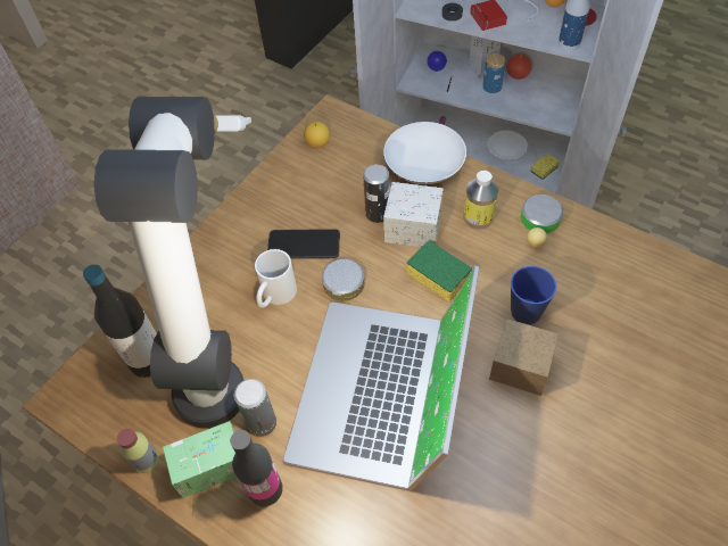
**Depth to the box at (x=523, y=356), please. In m, please.**
Somewhere near 1.27m.

**whats closer to the camera the bowl at (x=424, y=152) or pixel (x=330, y=341)**
Pixel (x=330, y=341) is in front.

**Find the depth of the cup at (x=532, y=290). In m, please.**
1.40m from the camera.

